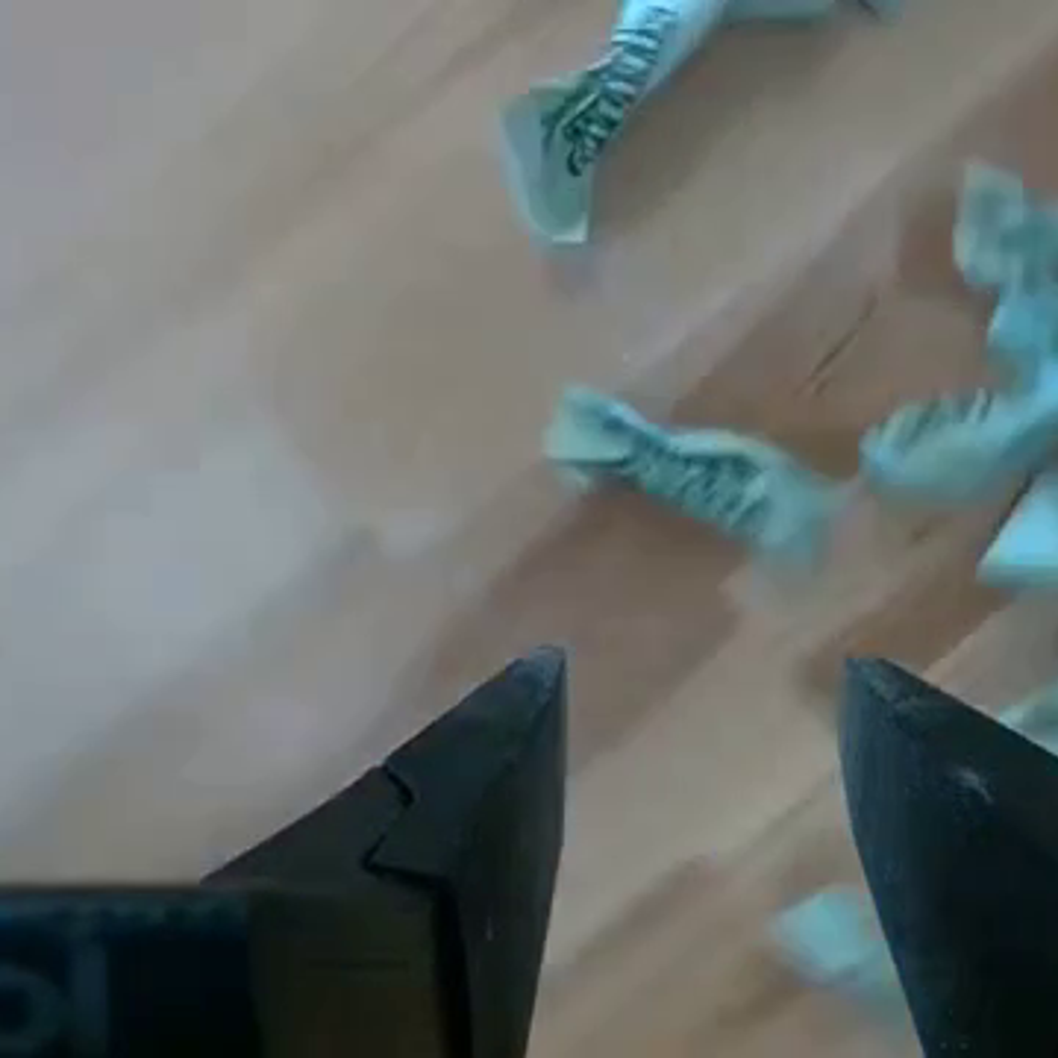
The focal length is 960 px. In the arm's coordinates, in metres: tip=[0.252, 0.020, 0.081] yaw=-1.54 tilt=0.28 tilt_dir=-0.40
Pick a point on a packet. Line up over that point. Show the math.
Packet: at (695, 480)
Spot straight below the gripper: (631, 589)
Offset right in the picture ≈ 0.012 m
Offset up in the picture ≈ 0.023 m
Picture right, in the arm's axes = (cos(yaw), sin(yaw)) = (cos(-1.54), sin(-1.54)) = (0.031, -1.000)
Picture up, in the arm's axes = (-sin(yaw), cos(yaw)) = (1.000, 0.031)
Move = offset right × picture right + offset up × picture up = 0.012 × (0.031, -1.000) + 0.023 × (1.000, 0.031) = (0.023, -0.011) m
Target = tip + move = (0.252, 0.020) + (0.023, -0.011) = (0.275, 0.009) m
Distance to move = √(0.023² + (-0.011)²) = 0.025 m
Lined up before moving (within 0.02 m)? 0.025 ≥ 0.02, so no
